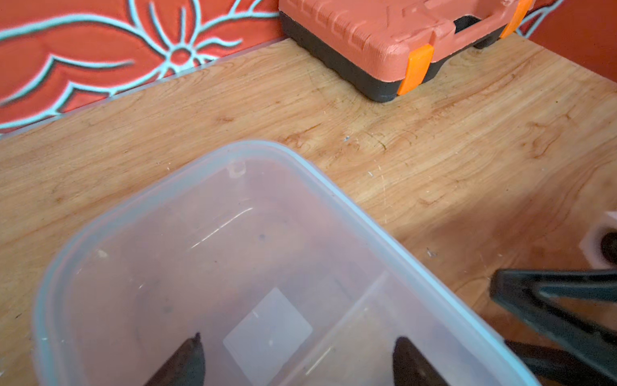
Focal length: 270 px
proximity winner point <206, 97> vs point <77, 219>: Point <77, 219>.
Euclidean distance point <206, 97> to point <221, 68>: 5 cm.
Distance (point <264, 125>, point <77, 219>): 17 cm.
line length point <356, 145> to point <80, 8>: 28 cm.
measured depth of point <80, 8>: 24 cm.
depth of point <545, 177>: 24 cm.
